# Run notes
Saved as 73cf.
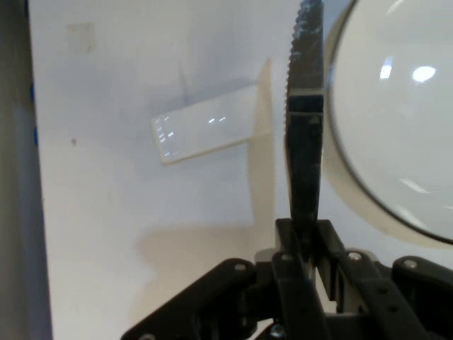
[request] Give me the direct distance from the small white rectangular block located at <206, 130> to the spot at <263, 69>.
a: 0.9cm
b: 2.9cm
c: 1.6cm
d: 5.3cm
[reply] d: 5.3cm
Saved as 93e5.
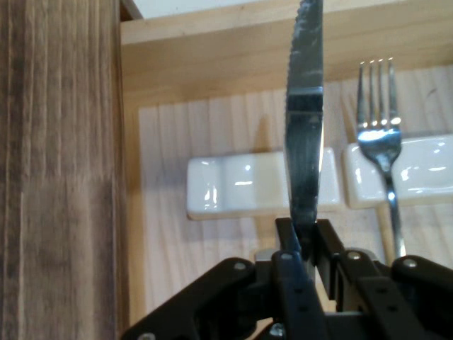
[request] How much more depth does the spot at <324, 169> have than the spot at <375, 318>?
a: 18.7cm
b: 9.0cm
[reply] a: 18.7cm
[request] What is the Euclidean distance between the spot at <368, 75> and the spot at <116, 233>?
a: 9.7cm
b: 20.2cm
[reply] b: 20.2cm
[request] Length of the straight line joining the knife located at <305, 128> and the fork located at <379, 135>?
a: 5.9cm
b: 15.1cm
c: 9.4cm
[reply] b: 15.1cm
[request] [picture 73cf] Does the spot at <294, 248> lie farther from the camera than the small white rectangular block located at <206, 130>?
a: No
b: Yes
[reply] a: No
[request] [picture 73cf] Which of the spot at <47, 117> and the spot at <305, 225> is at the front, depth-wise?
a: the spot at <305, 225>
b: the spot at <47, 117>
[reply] a: the spot at <305, 225>
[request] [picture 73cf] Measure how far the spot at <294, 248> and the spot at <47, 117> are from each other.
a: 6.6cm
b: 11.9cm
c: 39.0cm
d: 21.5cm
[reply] d: 21.5cm
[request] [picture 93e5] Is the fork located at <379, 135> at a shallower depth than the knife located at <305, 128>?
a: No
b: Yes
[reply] a: No
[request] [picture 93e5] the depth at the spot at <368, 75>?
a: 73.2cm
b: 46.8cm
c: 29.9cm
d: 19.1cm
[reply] c: 29.9cm
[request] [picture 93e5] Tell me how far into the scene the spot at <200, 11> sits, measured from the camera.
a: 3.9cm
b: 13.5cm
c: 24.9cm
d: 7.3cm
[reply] c: 24.9cm
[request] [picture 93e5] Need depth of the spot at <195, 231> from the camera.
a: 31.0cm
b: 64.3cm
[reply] a: 31.0cm
